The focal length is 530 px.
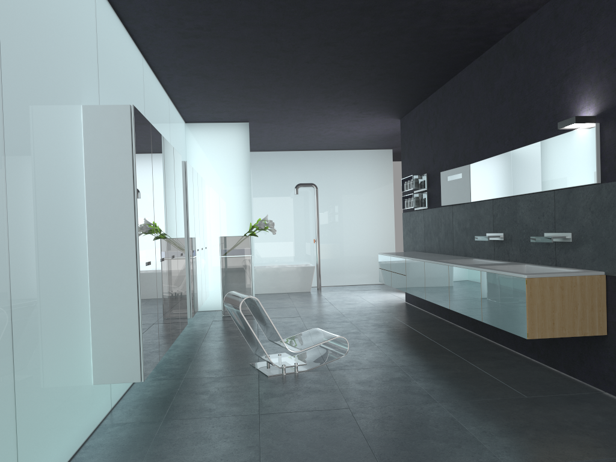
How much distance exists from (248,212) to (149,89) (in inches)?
162

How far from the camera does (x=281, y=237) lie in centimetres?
1468

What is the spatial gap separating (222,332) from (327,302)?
3.61 metres

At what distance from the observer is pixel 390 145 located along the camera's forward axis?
47.3 feet

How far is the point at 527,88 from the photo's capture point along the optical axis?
5922mm

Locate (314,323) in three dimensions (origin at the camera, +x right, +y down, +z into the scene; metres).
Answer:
(0.10, 1.35, 8.83)

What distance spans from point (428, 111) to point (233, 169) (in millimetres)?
3969

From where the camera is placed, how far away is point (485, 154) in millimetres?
7038

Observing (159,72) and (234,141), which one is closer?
(159,72)

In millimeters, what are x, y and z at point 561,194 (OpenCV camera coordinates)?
(2517, -483, 5295)

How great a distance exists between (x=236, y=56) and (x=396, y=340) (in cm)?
430

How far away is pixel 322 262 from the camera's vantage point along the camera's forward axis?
14796mm

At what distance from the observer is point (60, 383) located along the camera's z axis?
3552mm

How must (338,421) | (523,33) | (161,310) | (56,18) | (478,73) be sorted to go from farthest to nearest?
(478,73) → (523,33) → (161,310) → (338,421) → (56,18)

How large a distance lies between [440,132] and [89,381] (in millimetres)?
6619

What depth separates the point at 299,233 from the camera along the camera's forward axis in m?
14.7

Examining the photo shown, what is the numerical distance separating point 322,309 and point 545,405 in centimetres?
620

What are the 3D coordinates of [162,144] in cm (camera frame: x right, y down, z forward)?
(-150, -102, 550)

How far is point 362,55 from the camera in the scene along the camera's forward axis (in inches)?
272

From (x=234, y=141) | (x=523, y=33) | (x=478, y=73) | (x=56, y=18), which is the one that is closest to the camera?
(x=56, y=18)

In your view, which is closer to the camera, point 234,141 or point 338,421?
point 338,421

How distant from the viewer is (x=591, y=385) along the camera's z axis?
4960 mm

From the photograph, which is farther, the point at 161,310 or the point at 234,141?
the point at 234,141
